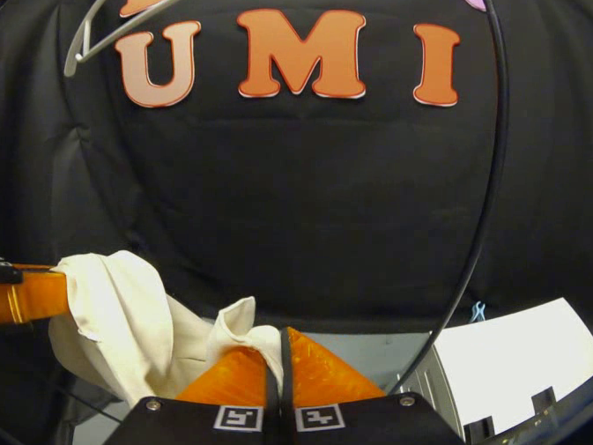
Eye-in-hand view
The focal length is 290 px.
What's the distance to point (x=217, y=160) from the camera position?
Around 82.6 cm.

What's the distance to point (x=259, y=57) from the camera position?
Around 68.9 cm.

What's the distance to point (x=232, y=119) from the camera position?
Around 76.9 cm.

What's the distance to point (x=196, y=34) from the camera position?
Around 64.8 cm.

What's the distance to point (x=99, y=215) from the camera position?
Around 85.7 cm.

